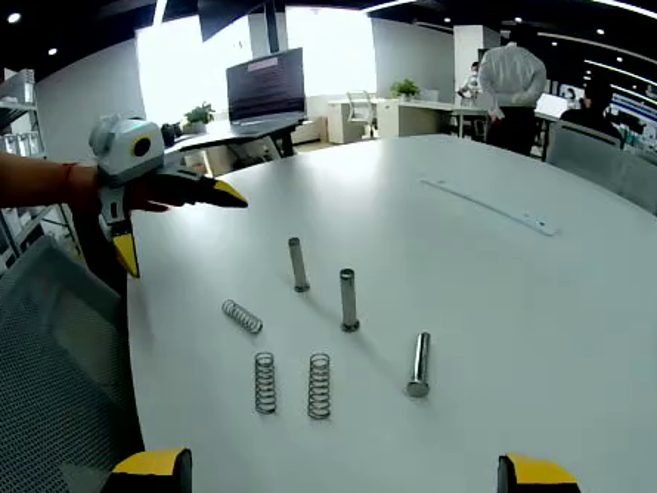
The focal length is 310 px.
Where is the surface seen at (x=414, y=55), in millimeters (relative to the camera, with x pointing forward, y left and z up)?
(4796, -1473, 3561)

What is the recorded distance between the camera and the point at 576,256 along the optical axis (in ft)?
1.15

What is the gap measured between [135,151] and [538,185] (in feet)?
2.54

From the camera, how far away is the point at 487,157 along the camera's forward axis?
2.750 ft

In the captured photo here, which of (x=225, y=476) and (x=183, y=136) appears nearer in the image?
(x=225, y=476)

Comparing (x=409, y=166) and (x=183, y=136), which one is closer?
(x=409, y=166)

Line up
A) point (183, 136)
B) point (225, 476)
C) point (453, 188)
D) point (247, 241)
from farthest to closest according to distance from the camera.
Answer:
point (183, 136) > point (453, 188) > point (247, 241) > point (225, 476)

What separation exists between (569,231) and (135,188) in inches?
25.07

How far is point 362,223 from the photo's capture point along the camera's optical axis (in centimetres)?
45.5

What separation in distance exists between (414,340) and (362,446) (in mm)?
106

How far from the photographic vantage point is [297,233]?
1.455 ft

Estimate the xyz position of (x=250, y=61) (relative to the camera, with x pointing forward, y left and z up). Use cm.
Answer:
(93.6, 26.7, 66.1)

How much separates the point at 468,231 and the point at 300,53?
775 mm

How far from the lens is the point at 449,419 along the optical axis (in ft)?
0.59

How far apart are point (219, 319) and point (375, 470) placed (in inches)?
8.22

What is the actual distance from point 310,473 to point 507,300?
0.25 meters

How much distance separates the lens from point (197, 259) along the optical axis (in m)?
0.41

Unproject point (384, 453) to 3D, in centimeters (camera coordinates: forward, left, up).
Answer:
(16.4, -3.6, -12.9)

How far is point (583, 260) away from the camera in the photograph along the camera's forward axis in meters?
0.34

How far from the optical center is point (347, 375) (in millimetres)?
224

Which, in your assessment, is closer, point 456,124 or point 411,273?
point 411,273

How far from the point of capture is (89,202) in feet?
0.95

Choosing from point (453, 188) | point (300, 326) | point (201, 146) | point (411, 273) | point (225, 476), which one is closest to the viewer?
point (225, 476)
